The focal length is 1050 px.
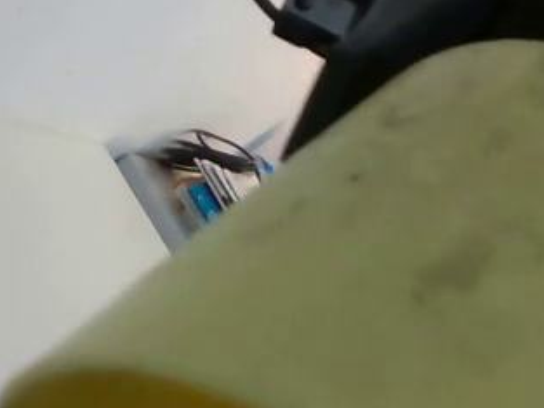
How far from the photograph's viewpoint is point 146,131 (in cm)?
112.2

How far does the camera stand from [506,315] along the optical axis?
0.346 ft

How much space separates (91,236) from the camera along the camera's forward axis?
104.2cm

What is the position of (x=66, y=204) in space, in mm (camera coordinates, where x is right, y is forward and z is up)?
(-205, 1041, 1)

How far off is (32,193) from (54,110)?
0.087m

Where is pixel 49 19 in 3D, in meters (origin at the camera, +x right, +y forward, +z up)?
(-0.178, 0.836, 0.148)

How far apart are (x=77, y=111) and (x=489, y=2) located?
809 millimetres

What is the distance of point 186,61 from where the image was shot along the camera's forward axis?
1024 mm

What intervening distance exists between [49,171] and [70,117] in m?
0.096

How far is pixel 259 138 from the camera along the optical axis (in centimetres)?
134.9

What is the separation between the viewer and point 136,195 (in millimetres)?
1270

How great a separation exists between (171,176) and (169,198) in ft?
0.189

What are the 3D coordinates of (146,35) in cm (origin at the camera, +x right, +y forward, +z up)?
(-11.2, 94.4, 15.1)

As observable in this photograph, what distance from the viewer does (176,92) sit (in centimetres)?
106.6

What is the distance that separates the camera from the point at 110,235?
109.5 cm

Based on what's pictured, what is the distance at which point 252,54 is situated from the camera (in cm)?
109.2

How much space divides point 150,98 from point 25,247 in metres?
0.227
